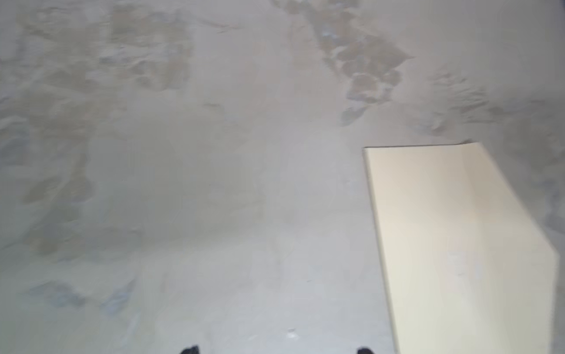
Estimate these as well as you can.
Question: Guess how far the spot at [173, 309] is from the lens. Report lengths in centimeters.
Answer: 22.0 centimeters

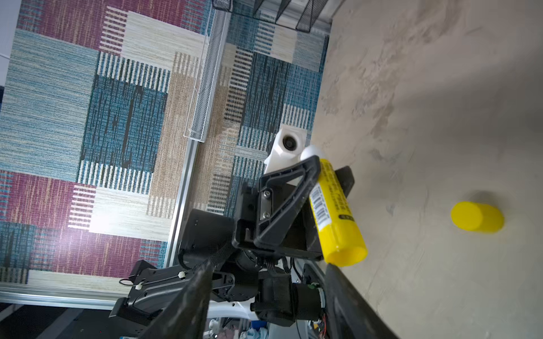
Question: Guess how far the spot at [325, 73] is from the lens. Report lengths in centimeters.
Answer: 61.8 centimeters

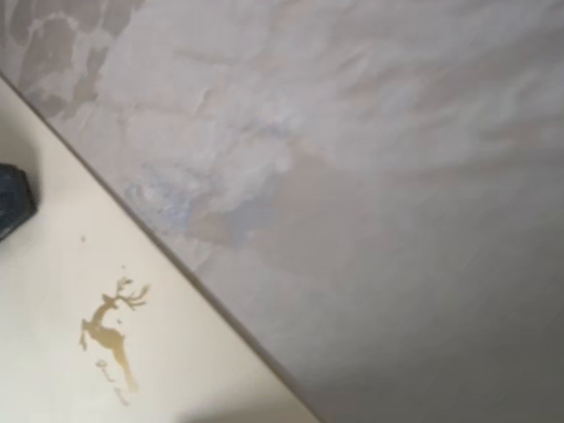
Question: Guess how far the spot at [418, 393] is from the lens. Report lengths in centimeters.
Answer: 7.6 centimeters

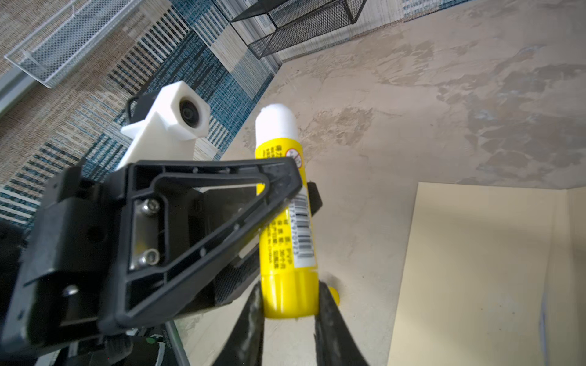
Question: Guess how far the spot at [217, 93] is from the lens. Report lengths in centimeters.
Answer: 65.9 centimeters

